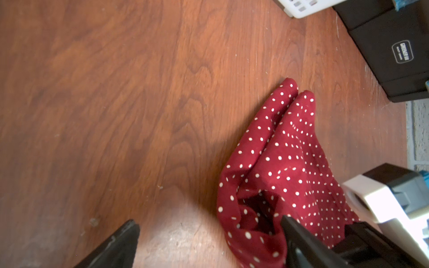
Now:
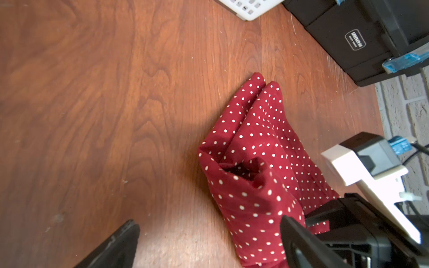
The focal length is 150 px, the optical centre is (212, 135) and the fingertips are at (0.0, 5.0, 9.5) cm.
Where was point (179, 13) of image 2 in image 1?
[227, 2]
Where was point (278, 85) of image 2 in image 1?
[313, 95]
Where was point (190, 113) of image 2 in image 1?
[229, 118]
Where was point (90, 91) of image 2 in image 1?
[132, 85]
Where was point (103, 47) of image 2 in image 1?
[148, 35]
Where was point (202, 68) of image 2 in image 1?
[244, 68]
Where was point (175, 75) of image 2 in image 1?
[217, 73]
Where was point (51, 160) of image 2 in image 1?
[90, 159]
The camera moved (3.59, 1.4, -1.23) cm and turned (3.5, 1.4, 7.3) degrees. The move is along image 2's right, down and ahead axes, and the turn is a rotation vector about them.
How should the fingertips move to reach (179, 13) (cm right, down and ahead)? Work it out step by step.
Match in image 1: (227, 2)
Lens distortion: small
Without the rotation = (227, 2) rotated by (-3.5, -1.4, -7.3) degrees = (207, 17)
Shift in x = 207 − 179 = 28 px
Pixels from centre = 207 − 212 = -5 px
Depth = (focal length × move right − pixels from centre × move ahead) / shift = (150 × 3.59 − (-5) × (-1.23)) / 28 = (538.5 − 6.15) / 28 = 532.35 / 28 = 19.0 cm
Right of the camera ≈ -4.2 cm
Down from the camera ≈ -14.5 cm
Offset = (right, down, depth) − fingertips = (-4.2, -14.5, 19.0) − (0.0, 5.0, 9.5) = (-4.2, -19.5, 9.5) cm
If I closed now, would that point be between the fingertips? no
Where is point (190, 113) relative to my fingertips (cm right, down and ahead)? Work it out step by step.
Match in image 1: (229, 118)
Lens distortion: small
Without the rotation = (229, 118) rotated by (-3.5, -1.4, -7.3) degrees = (224, 125)
Shift in x = 224 − 190 = 34 px
Pixels from centre = 224 − 212 = 12 px
Depth = (focal length × move right − pixels from centre × move ahead) / shift = (150 × 3.59 − 12 × (-1.23)) / 34 = (538.5 − (-14.76)) / 34 = 553.26 / 34 = 16.3 cm
Right of the camera ≈ -2.3 cm
Down from the camera ≈ -2.2 cm
Offset = (right, down, depth) − fingertips = (-2.3, -2.2, 16.3) − (0.0, 5.0, 9.5) = (-2.3, -7.2, 6.8) cm
If I closed now, would that point be between the fingertips? no
